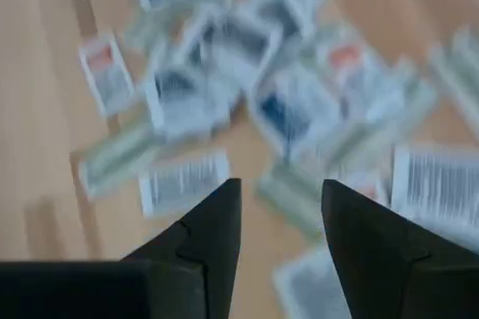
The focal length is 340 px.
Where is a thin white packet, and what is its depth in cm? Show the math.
Position in the image: (180, 183)
Opposite edges: (141, 199), (229, 172)
Span in the image = sqrt((229 - 141)**2 + (199 - 172)**2) = 92 px
True span ~ 6.2 cm
Distance from the camera = focal length * true span / span in the image = 340 * 6.2 / 92 = 22.9 cm
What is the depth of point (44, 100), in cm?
25.3
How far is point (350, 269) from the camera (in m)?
0.083
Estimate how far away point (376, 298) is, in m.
0.071
